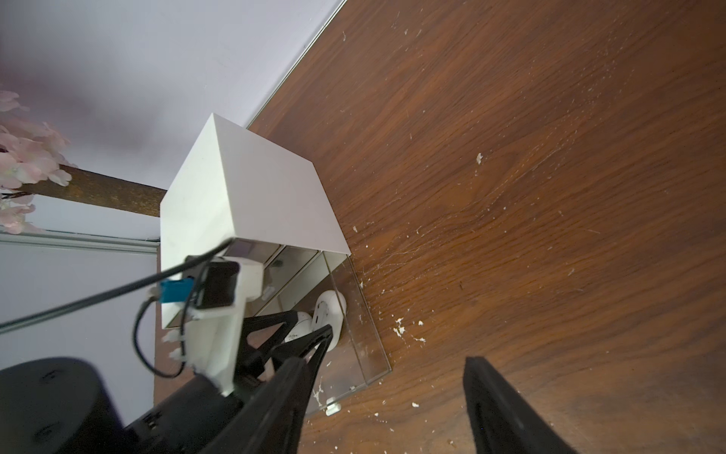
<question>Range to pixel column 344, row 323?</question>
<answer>It's 31.7 cm away.</answer>
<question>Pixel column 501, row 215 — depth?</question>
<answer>I'd estimate 23.5 cm.</answer>
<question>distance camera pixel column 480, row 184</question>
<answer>The depth is 25.1 cm.</answer>
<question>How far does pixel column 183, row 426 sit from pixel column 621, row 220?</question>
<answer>Around 33.6 cm, point to point.</answer>
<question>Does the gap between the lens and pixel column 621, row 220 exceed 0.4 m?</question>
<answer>No.</answer>
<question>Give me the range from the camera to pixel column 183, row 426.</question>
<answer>16.9 cm or so.</answer>
